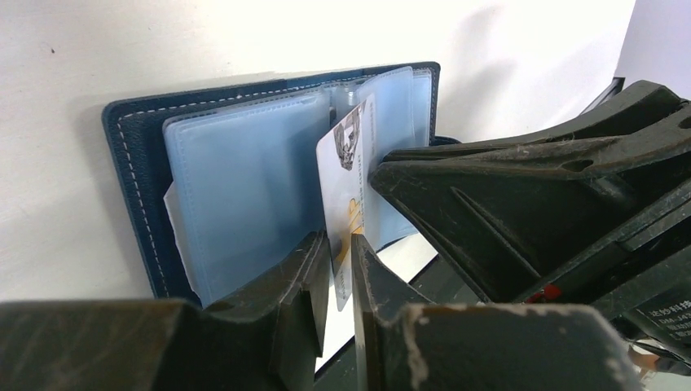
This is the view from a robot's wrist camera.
camera proximity the spot at (227,186) vs the spot at (198,344): the spot at (198,344)
depth of the spot at (237,30): 11.1 cm
the spot at (253,57) depth: 11.8 cm
the spot at (134,230) distance from viewpoint: 10.6 cm
